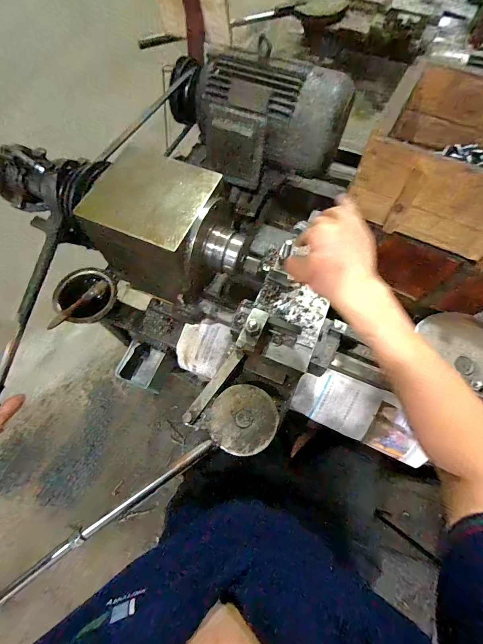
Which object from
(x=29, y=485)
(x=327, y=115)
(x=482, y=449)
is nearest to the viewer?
(x=482, y=449)

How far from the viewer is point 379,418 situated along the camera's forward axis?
58.9 cm

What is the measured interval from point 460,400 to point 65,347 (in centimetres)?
151.4

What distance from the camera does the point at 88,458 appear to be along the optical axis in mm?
1260

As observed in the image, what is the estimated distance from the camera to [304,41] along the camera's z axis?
115.2 centimetres

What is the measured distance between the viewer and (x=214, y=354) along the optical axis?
671mm

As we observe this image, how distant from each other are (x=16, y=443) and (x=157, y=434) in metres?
0.590

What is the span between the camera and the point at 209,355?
67.3cm

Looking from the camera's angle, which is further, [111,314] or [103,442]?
[103,442]

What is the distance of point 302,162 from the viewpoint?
0.657 meters

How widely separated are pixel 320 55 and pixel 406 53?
0.373 metres

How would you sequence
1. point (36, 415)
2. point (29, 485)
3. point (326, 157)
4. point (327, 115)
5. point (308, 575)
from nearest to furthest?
point (308, 575)
point (327, 115)
point (326, 157)
point (29, 485)
point (36, 415)

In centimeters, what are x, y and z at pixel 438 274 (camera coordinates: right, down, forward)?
(40.3, -9.8, 63.1)

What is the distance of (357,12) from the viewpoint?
1.007 metres

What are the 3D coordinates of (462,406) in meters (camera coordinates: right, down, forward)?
(0.208, 0.079, 0.290)

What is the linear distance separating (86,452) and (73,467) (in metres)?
0.068

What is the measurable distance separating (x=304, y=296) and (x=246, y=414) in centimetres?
20.8

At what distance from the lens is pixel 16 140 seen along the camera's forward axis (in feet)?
1.894

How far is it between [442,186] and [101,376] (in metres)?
1.476

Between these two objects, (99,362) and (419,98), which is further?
(99,362)

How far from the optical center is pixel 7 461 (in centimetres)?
125.7

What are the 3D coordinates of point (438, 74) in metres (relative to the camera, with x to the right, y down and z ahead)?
(0.349, -0.440, 0.547)

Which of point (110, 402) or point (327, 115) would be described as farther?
point (110, 402)
